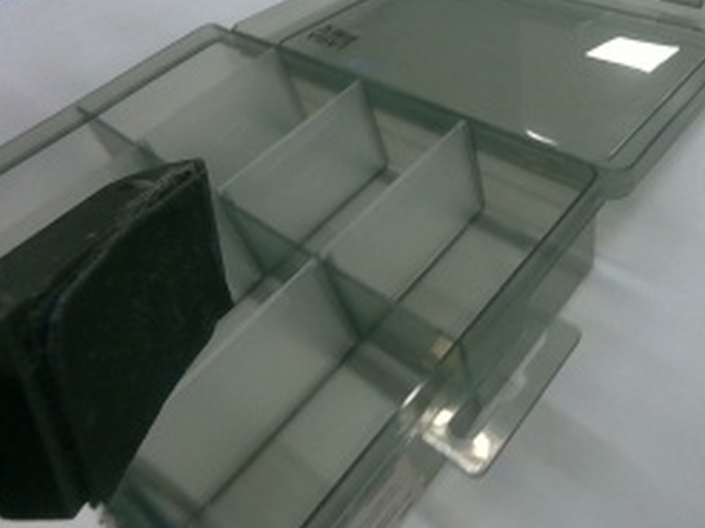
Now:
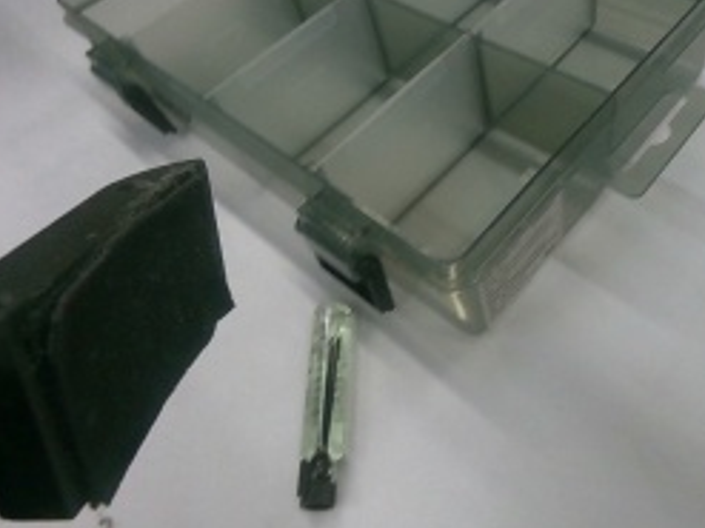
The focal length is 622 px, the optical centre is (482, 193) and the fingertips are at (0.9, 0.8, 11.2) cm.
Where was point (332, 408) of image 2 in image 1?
out of view
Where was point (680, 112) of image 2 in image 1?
[538, 355]
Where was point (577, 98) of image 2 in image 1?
[427, 338]
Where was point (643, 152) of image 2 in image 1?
[492, 411]
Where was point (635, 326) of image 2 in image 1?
out of view
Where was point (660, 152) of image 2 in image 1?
[512, 409]
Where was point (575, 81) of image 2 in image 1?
[420, 323]
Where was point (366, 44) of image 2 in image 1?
[236, 244]
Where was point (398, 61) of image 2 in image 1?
[268, 262]
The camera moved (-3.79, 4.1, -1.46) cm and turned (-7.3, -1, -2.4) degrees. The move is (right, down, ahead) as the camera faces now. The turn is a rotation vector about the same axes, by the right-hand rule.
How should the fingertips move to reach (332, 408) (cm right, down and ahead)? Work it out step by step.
In image 1: out of view, so can't triangulate
Depth by eye ≈ 15.7 cm
Right of the camera = (x - centre x) × depth / focal length = (332 - 482) × 15.7 / 622 = -3.8 cm
Down from the camera = (y - centre y) × depth / focal length = (408 - 193) × 15.7 / 622 = 5.4 cm
Offset = (right, down, depth) - fingertips = (-3.8, 5.4, 15.7) - (0.9, 0.8, 11.2) = (-4.7, 4.6, 4.5) cm
Between the fingers? no
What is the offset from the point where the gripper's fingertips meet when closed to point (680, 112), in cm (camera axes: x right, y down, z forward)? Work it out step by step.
In image 1: (538, 355)
Lens distortion: small
Corrected for the turn = (538, 355) rotated by (7.3, 1, 2.4) degrees = (542, 275)
Disparity in y = 275 - 112 = 163 px
Pixels from centre = 275 - 193 = 82 px
Depth = (focal length × move down - pixels from centre × move ahead) / disparity = (622 × 4.1 - 82 × (-1.46)) / 163 = (2550.2 - (-119.72)) / 163 = 2669.92 / 163 = 16.4 cm
Right of the camera = (x - centre x) × depth / focal length = (680 - 482) × 16.4 / 622 = 5.2 cm
Down from the camera = (y - centre y) × depth / focal length = (112 - 193) × 16.4 / 622 = -2.1 cm
Offset = (right, down, depth) - fingertips = (5.2, -2.1, 16.4) - (0.9, 0.8, 11.2) = (4.3, -2.9, 5.2) cm
Between the fingers? no
